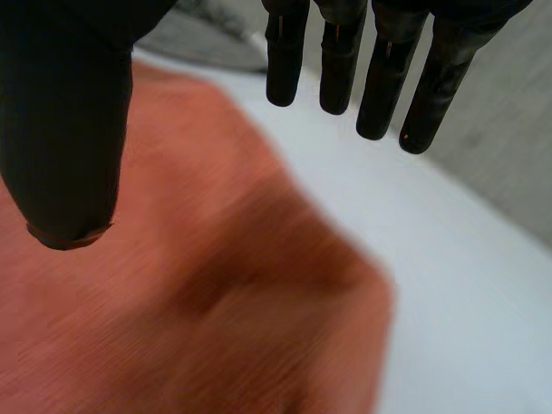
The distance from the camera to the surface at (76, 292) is 211 millimeters.
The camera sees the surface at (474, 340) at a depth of 332 millimeters.
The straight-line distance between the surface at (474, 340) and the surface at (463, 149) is 388 millimeters.
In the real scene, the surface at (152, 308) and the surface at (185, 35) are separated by 473 millimeters, point to point.
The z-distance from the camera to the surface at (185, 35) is 554 millimeters.
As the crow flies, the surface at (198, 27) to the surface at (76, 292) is 529 millimeters.
